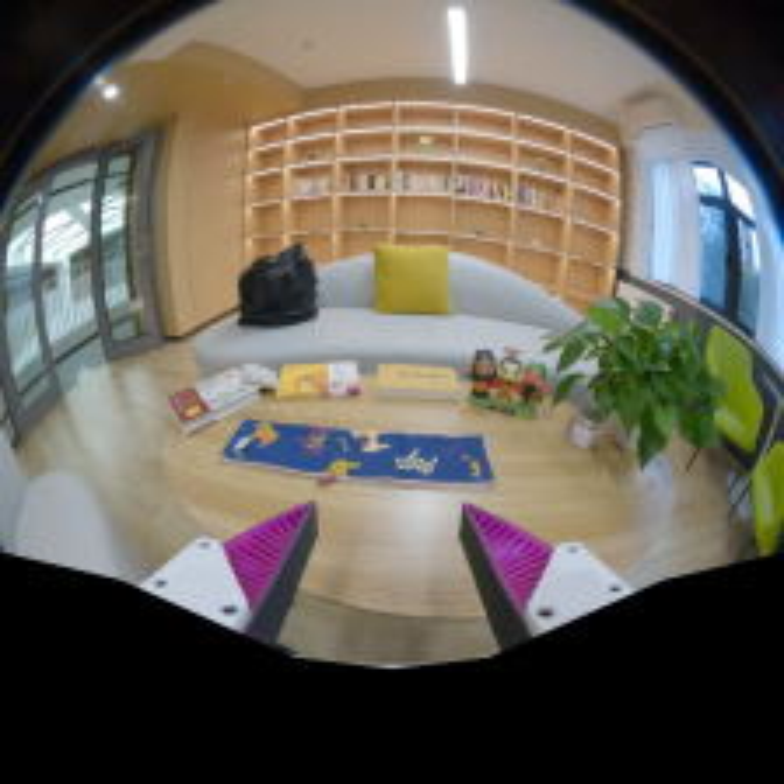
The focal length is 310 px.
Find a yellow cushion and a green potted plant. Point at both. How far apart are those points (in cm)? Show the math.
Yellow cushion: pixel (414, 281), depth ≈ 148.4 cm
Green potted plant: pixel (645, 369), depth ≈ 41.2 cm
Offset in the image plane ≈ 62.2 cm
Depth offset = 148.4 - 41.2 = 107.2 cm
Distance = sqrt(offset in the image plane^2 + depth offset^2) = sqrt(62.2^2 + 107.2^2) = 123.9 cm
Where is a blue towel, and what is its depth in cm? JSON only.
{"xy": [358, 453], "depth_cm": 54.0}
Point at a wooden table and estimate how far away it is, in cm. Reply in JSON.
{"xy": [386, 551], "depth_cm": 37.6}
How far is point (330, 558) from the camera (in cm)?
36.0
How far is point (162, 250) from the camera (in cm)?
176.1
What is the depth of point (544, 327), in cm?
155.4
